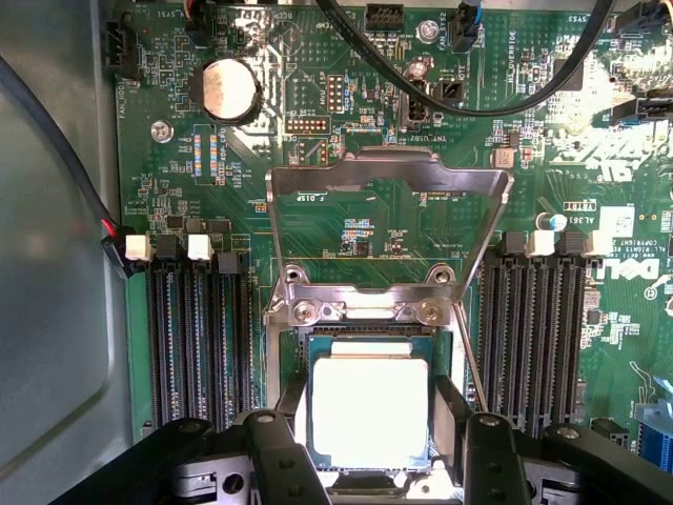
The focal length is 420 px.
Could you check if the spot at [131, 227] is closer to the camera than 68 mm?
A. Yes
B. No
B
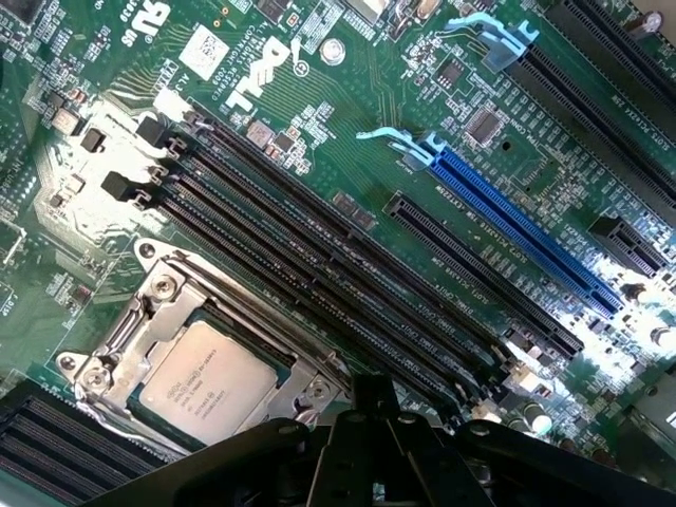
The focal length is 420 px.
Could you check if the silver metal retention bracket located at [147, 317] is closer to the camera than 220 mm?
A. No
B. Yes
B
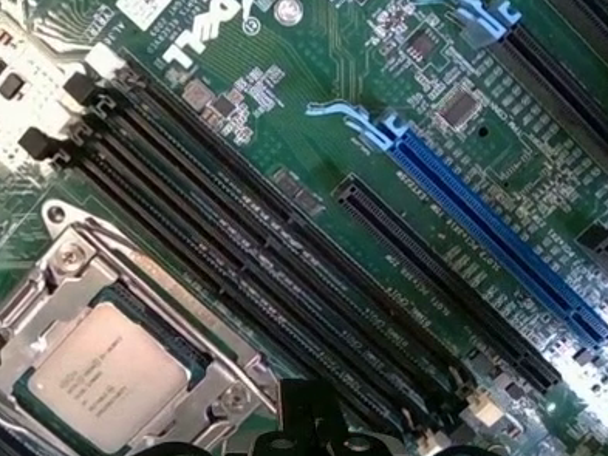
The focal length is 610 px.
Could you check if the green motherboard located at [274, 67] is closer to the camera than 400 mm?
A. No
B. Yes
B
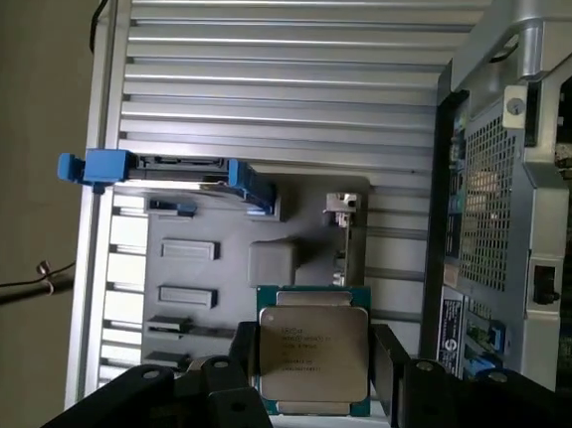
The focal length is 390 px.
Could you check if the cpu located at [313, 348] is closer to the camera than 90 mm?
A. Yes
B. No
B
